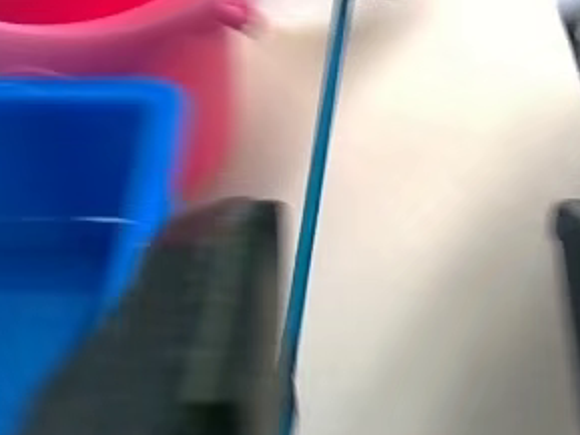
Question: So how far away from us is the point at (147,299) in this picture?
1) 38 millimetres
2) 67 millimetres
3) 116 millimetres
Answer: 2

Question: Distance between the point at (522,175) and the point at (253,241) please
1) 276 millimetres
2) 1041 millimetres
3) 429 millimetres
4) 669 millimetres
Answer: 1

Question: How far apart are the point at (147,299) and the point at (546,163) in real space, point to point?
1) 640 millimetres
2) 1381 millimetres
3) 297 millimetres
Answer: 3

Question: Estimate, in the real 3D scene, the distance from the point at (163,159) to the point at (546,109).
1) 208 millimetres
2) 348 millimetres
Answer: 1

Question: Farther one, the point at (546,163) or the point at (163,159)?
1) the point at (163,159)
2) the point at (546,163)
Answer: 2

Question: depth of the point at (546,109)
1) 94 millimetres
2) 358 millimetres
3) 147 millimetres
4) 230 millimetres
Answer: 2

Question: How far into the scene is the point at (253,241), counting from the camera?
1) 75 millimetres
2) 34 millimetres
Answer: 1

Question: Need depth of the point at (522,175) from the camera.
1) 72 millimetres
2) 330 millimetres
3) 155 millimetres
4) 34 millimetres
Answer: 2

